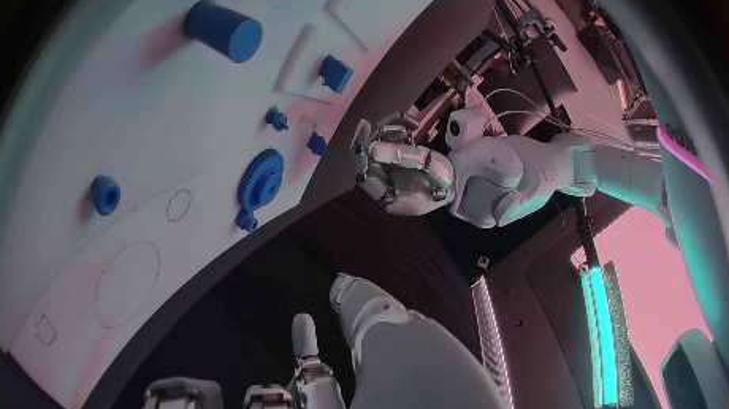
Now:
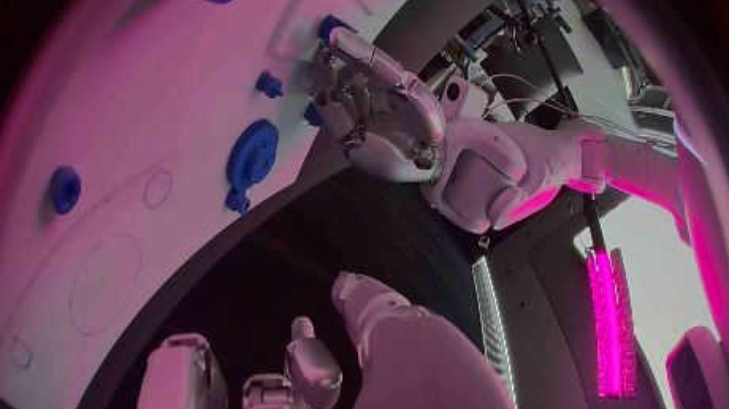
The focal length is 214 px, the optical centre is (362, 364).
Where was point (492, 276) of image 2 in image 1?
[490, 295]
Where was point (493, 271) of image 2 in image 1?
[492, 291]
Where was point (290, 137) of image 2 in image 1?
[295, 164]
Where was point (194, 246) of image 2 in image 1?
[206, 259]
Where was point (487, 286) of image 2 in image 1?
[485, 304]
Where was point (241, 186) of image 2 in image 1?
[250, 207]
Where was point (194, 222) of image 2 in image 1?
[207, 237]
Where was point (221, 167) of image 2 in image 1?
[233, 190]
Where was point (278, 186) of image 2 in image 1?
[283, 208]
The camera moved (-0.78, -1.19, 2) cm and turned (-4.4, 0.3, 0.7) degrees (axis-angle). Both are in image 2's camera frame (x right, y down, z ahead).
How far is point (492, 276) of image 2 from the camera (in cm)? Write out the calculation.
In image 1: (490, 295)
Lens distortion: too large to triangulate
Estimated depth ≈ 214.3 cm
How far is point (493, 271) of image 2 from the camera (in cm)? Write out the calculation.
In image 1: (492, 291)
Lens distortion: too large to triangulate
Estimated depth ≈ 215.3 cm
